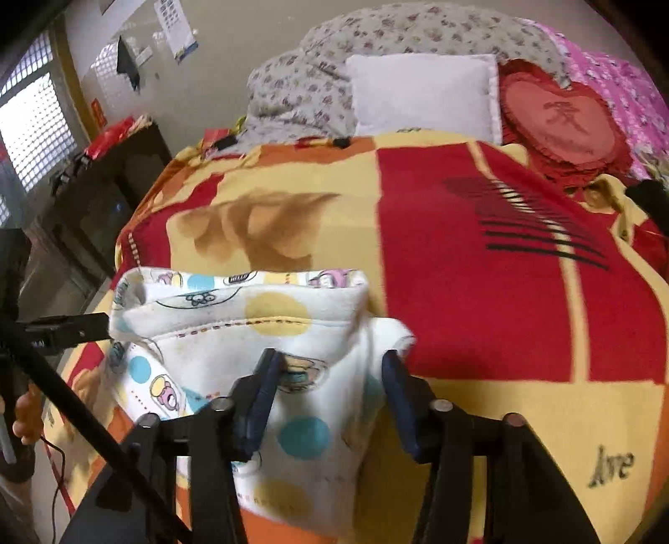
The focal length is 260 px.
At what distance from the camera does pixel (292, 450) appear? Answer in cm. Tell me briefly. About 10.6 centimetres from the camera.
What distance separates the white pillow from the camera? Answer in cm. Answer in a sentence. I'd say 44.0 centimetres.
What's the range from the camera to the garment near (234, 335)? Answer in cm. Tell me briefly. Approximately 13.5 centimetres.
What is the Euclidean distance between pixel (257, 152) and pixel (432, 362)? Answer in cm. Tell me briefly. Estimated: 45.8 centimetres.
